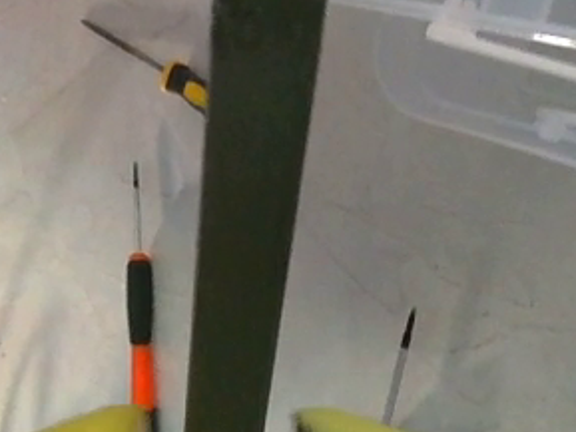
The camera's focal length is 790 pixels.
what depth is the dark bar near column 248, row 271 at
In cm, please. Roughly 6.7 cm
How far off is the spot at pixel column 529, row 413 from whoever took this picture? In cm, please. Roughly 26.4 cm
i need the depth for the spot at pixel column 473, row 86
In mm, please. Roughly 284 mm
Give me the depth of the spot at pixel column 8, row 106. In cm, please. Roughly 53.0 cm
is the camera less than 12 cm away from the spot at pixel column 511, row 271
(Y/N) N
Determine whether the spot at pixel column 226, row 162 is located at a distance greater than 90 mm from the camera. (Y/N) N
